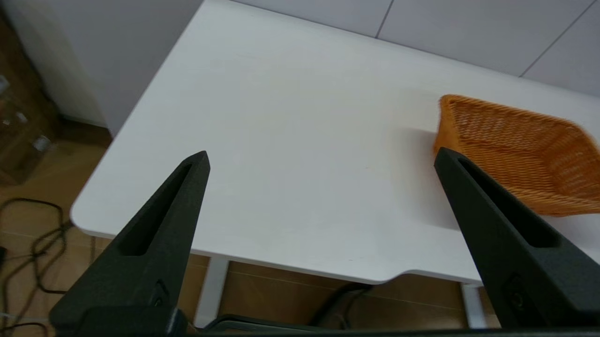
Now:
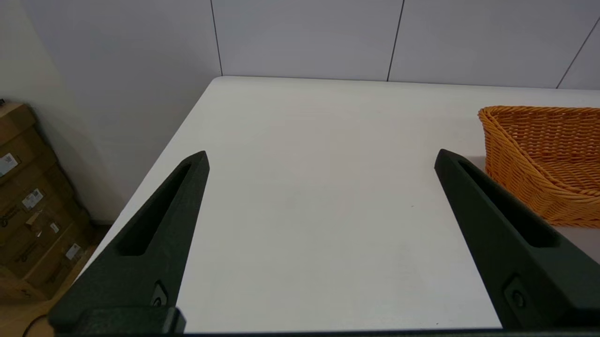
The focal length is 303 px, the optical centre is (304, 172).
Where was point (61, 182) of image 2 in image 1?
[27, 71]
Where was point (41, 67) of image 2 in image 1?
out of view
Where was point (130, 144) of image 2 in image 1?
[107, 47]
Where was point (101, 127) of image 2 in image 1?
[75, 22]
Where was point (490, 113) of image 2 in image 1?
[449, 101]
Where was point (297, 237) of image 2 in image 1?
[269, 179]
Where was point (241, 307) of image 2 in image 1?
[219, 229]
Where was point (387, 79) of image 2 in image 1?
[376, 36]
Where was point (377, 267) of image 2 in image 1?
[327, 212]
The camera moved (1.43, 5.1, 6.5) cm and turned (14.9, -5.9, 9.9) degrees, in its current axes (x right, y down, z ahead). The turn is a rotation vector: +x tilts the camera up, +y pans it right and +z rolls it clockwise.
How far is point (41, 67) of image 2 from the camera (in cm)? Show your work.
Match in image 1: out of view, so can't triangulate
Depth ≈ 69.0 cm
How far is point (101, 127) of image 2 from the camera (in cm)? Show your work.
Match in image 1: (75, 22)
Lens distortion: small
With the camera's turn undone = (75, 22) rotated by (-14.9, 5.9, -9.9) degrees = (121, 149)
Parallax in y = 149 - 127 = 22 px
Pixels from centre = 149 - 172 = -23 px
Depth = (focal length × move down - pixels from centre × move ahead) / parallax = (303 × 5.1 - (-23) × 6.5) / 22 = (1545.3 - (-149.5)) / 22 = 1694.8 / 22 = 77.0 cm
